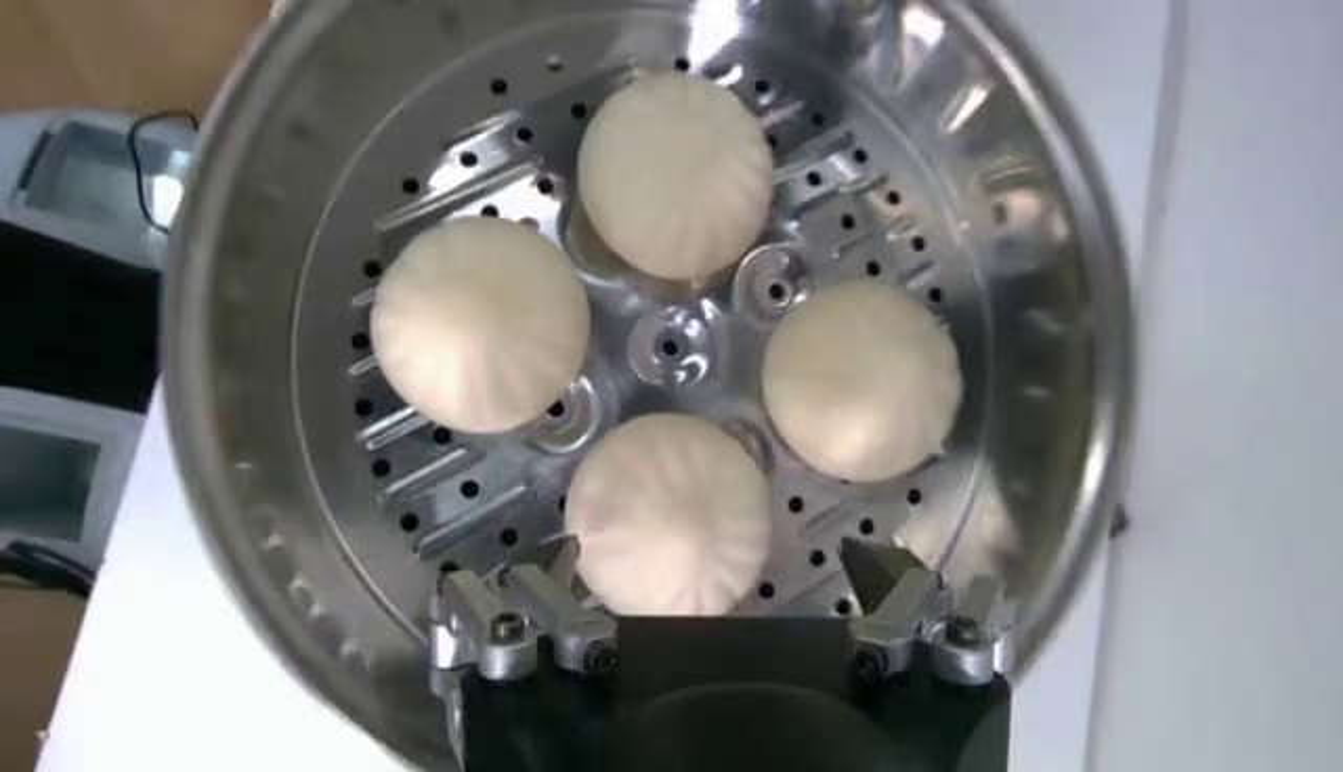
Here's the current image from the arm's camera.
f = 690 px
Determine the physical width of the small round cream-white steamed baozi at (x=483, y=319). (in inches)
The physical width of the small round cream-white steamed baozi at (x=483, y=319) comes out to 2.8 inches.

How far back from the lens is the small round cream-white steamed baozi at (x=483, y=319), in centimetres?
The camera is separated from the small round cream-white steamed baozi at (x=483, y=319) by 22.5 centimetres.

